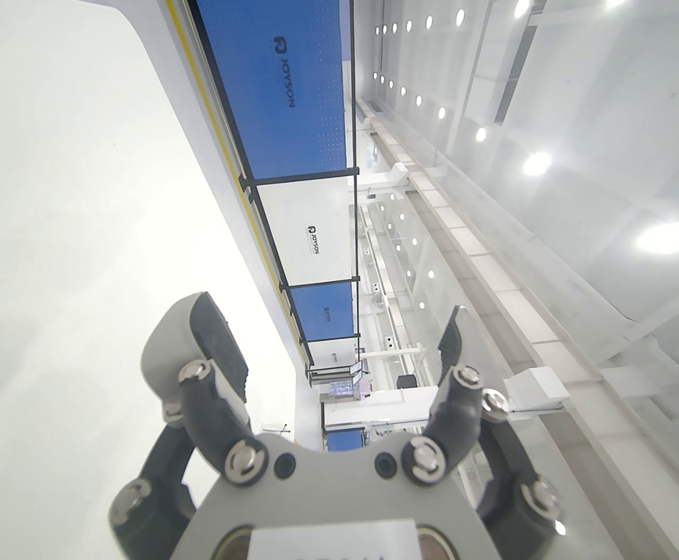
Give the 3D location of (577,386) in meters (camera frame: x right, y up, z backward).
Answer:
(2.906, -1.099, -2.769)

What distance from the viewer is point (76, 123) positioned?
0.647ft

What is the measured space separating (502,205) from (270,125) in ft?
12.641

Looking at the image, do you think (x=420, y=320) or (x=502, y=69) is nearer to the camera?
(x=502, y=69)

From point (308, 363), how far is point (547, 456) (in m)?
3.465

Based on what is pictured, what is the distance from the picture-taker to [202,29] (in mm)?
1494

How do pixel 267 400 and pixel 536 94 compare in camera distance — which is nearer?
pixel 267 400

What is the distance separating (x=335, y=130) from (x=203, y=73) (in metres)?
0.974

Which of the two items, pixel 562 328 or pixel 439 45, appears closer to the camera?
pixel 562 328

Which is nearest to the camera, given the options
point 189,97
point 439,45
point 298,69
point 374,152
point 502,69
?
point 189,97

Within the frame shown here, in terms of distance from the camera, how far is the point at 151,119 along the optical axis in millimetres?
295

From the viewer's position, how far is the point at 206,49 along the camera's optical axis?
61.44 inches

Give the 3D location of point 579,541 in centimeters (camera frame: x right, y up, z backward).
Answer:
(296.4, -298.3, -256.6)

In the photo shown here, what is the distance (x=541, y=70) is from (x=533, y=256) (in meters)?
2.533

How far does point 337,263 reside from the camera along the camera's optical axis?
8.101 ft

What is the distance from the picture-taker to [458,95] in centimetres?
462.6

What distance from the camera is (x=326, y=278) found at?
2.596 meters

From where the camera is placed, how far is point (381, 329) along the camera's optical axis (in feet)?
19.948

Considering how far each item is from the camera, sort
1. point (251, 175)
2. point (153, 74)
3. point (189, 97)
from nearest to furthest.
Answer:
point (153, 74) < point (189, 97) < point (251, 175)

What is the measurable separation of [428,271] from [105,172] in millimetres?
5987

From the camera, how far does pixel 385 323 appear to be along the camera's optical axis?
6180mm

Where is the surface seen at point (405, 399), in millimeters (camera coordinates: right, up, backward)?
(1210, -1755, -4023)

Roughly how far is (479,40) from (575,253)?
159.74 inches
